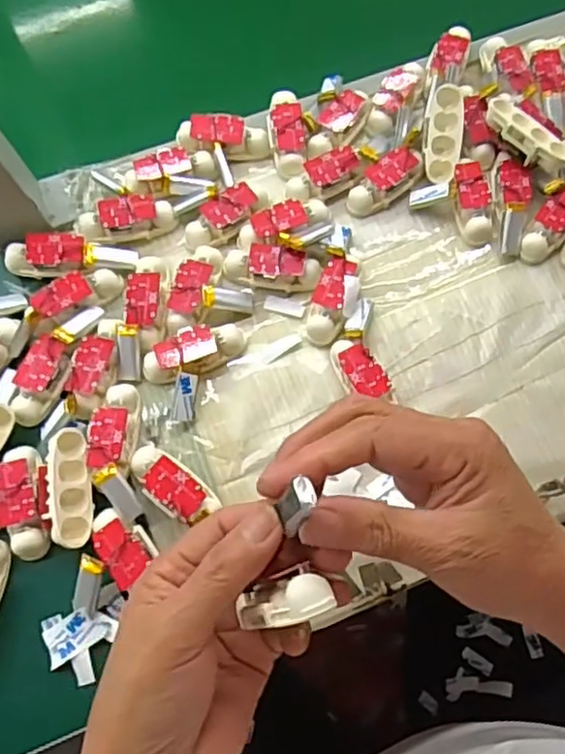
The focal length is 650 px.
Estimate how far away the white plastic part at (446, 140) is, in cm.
44.4
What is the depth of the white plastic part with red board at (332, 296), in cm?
41.2
